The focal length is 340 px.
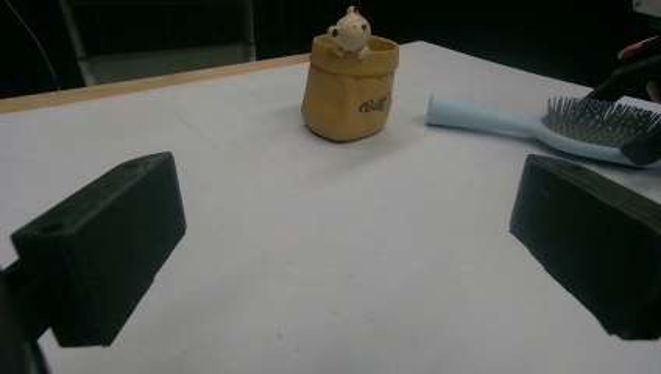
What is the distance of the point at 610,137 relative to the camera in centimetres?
30.2

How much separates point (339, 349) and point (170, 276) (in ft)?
0.300

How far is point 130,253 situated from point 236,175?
18.5cm

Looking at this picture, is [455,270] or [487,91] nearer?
[455,270]

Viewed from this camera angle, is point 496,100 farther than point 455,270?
Yes

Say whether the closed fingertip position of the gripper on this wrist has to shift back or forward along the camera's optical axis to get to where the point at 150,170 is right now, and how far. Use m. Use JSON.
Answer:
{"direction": "back", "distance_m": 0.034}

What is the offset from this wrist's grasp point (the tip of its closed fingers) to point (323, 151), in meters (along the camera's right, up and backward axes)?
(-0.011, 0.026, -0.180)

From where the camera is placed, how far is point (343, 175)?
0.260 meters

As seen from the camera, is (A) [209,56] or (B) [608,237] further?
(A) [209,56]

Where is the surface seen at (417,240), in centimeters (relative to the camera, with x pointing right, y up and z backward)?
(5.3, -3.3, -20.8)

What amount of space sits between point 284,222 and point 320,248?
1.24 inches

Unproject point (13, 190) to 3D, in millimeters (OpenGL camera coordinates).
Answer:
(-202, -2, -214)

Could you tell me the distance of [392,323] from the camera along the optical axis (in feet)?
0.523

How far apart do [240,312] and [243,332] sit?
0.035ft

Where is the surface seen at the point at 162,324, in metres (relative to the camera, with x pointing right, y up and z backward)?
(-0.075, -0.061, -0.149)

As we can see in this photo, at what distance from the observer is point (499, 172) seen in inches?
11.18

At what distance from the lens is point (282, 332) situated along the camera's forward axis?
0.151 meters

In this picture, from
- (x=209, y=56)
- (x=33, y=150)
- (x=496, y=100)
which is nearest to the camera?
(x=33, y=150)

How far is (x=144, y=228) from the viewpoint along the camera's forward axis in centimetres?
7.2

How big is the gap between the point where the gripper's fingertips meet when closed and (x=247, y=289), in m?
0.095

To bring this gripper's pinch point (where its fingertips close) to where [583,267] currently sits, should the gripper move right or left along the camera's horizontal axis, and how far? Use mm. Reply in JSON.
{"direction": "right", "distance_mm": 46}

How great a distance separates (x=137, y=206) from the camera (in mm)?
70

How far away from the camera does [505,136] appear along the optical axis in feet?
1.122

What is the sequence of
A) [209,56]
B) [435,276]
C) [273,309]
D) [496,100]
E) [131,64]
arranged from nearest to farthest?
1. [273,309]
2. [435,276]
3. [496,100]
4. [131,64]
5. [209,56]

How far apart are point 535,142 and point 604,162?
0.059 m

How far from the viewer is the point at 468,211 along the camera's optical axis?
0.775ft

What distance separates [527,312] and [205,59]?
1830 millimetres
